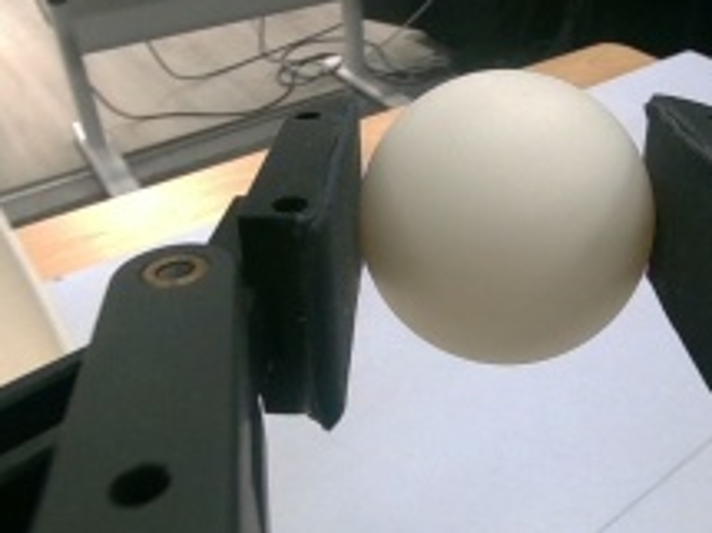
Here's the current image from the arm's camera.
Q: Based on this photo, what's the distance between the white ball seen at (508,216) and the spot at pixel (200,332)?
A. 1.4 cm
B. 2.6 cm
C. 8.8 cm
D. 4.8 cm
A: D
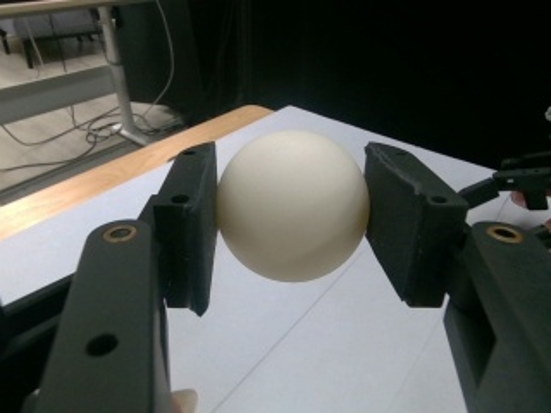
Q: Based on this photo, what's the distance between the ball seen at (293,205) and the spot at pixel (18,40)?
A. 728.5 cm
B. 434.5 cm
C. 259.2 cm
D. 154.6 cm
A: B
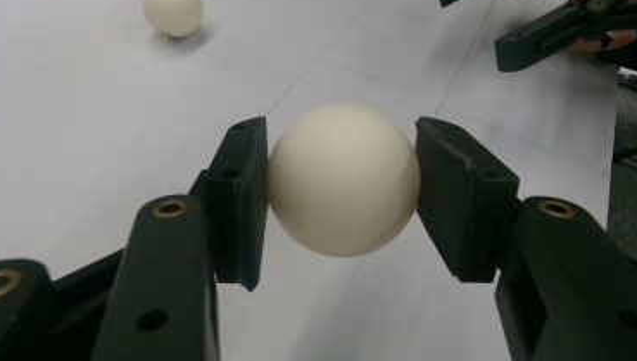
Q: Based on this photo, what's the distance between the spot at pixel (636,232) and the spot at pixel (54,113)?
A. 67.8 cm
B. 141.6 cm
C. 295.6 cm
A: B
